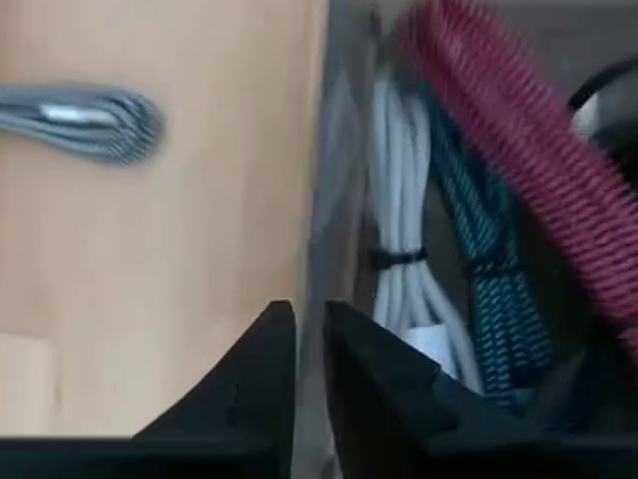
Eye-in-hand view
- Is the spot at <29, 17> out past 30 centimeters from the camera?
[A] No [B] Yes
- A
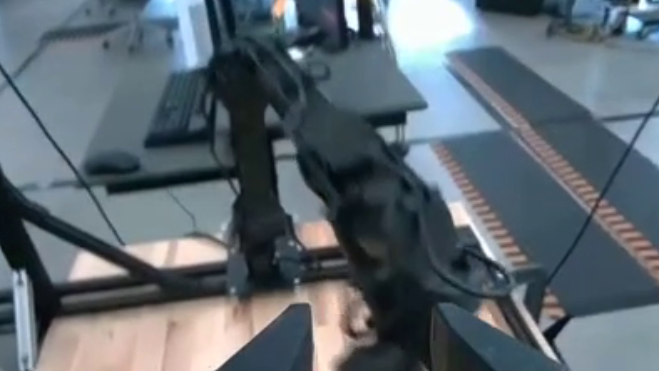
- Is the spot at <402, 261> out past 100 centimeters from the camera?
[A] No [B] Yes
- A
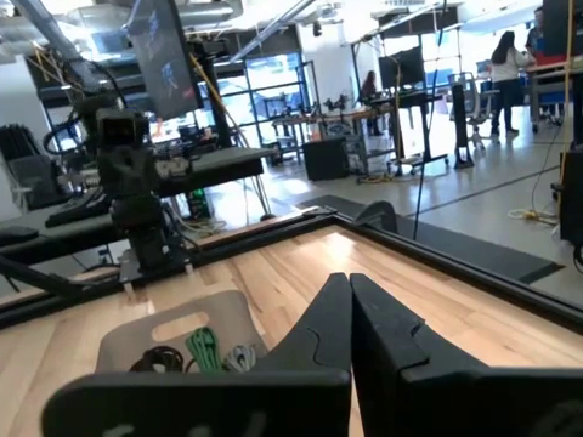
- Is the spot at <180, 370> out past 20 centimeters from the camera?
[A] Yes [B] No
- A
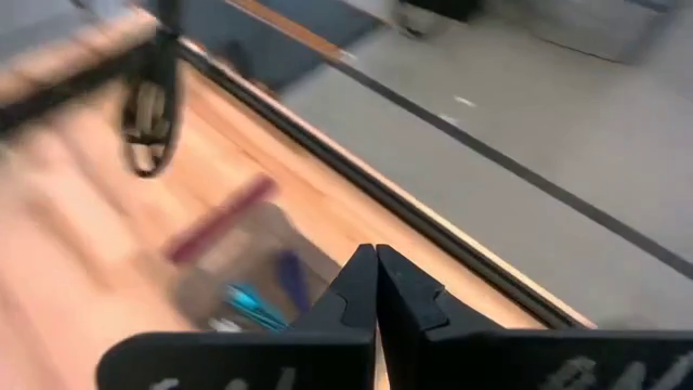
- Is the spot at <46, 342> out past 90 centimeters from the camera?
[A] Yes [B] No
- B
